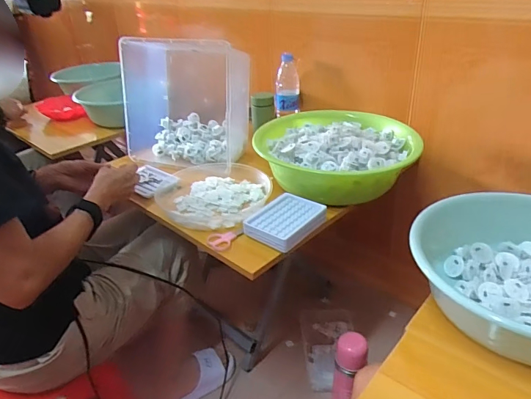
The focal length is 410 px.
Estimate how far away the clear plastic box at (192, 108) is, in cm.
91.9
